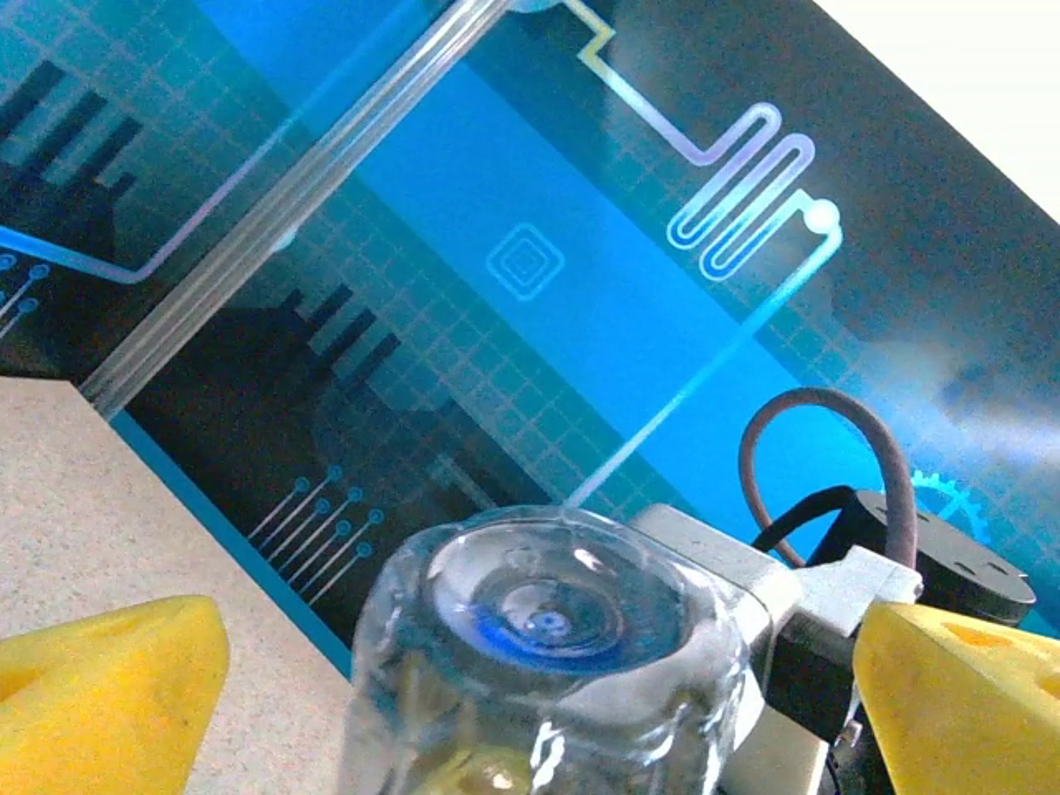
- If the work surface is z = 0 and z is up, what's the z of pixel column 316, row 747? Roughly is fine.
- about 0cm
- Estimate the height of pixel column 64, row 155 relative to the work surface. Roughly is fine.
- about 23cm
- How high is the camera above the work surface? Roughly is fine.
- about 36cm
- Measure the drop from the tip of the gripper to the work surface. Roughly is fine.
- about 34cm
